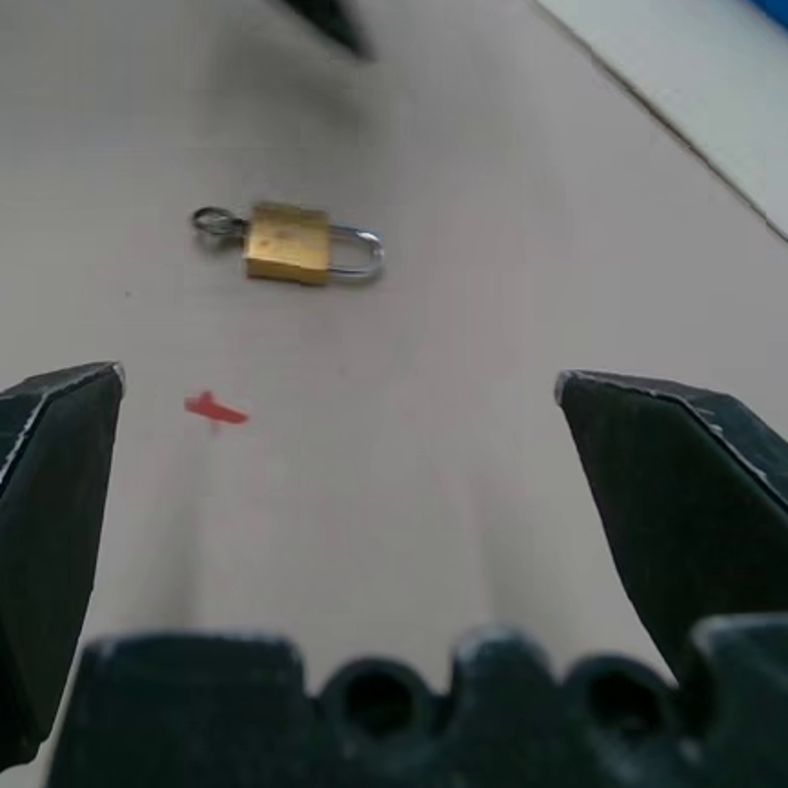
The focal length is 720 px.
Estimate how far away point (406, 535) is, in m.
0.169
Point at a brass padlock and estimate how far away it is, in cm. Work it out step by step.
Position in the image: (286, 241)
Edge pixels: (200, 232), (383, 255)
Span in the image = √((383 − 200)² + (255 − 232)²) = 184 px
Actual span ≈ 5.4 cm
Distance = focal length × actual span / span in the image = 720 × 5.4 / 184 = 21.1 cm
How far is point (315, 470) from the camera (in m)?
0.176
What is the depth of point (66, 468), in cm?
7.7
